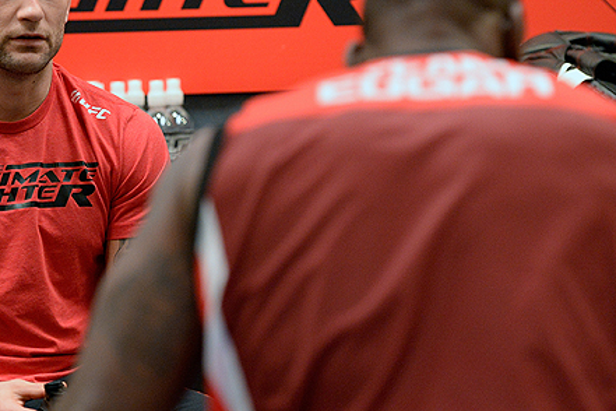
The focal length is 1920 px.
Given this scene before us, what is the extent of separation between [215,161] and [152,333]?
0.17 m

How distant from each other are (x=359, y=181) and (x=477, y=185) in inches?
3.6

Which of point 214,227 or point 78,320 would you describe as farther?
point 78,320

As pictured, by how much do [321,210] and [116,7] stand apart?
13.1ft

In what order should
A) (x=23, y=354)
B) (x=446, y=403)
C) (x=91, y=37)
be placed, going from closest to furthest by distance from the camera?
(x=446, y=403)
(x=23, y=354)
(x=91, y=37)

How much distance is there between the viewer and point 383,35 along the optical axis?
1.74m

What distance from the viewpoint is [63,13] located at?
3.85 m

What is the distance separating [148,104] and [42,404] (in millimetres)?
2003

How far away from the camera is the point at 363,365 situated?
1.48m

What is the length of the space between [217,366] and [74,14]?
3.90 meters

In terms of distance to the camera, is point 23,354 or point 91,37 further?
point 91,37

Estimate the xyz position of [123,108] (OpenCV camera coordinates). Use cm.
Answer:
(-38, -20, 397)

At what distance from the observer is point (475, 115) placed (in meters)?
1.52

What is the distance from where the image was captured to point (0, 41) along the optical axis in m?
3.67

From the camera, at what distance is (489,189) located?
149cm

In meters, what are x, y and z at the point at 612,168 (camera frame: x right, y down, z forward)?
(0.24, -0.03, 1.55)

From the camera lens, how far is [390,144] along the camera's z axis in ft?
4.90

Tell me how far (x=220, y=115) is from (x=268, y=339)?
4060 millimetres

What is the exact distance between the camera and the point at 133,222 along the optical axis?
3.75 meters

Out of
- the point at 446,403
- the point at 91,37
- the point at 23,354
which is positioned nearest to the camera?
the point at 446,403

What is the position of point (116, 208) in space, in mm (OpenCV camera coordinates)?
(-376, 7, 3767)

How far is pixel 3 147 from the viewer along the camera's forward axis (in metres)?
3.68

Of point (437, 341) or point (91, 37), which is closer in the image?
point (437, 341)
